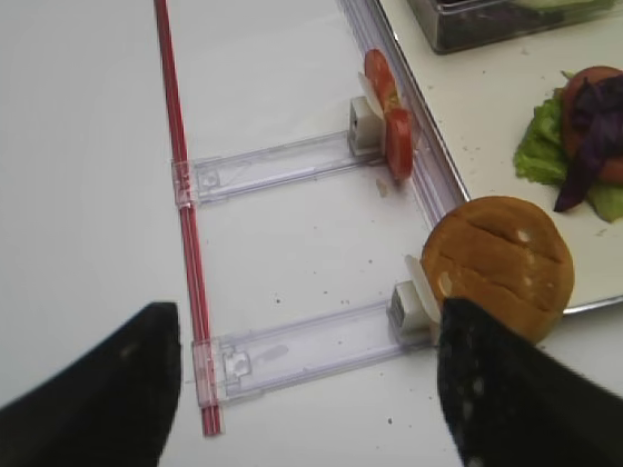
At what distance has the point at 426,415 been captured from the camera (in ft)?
1.015

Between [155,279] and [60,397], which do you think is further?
[155,279]

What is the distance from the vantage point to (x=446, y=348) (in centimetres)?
11.3

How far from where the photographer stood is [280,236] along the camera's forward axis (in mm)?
371

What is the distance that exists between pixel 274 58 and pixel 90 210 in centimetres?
19.3

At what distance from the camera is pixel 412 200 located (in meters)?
0.378

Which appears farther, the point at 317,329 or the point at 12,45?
the point at 12,45

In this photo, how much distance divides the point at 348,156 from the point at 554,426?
13.33 inches

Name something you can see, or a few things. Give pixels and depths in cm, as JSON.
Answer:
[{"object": "tray", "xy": [616, 294], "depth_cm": 33.4}, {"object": "bun", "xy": [497, 265], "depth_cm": 29.4}]

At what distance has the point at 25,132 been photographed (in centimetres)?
43.1

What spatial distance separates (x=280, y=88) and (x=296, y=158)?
73 mm

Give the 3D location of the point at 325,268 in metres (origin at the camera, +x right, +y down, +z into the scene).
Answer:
(0.009, 0.023, 0.357)

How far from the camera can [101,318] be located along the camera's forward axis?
0.350 metres

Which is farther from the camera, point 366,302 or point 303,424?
point 366,302

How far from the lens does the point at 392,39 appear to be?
44.1 centimetres

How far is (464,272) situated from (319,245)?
0.328 feet

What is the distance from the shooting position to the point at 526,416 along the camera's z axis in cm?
7.9

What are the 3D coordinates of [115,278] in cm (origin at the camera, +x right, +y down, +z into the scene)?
(-13.0, 3.0, 36.3)
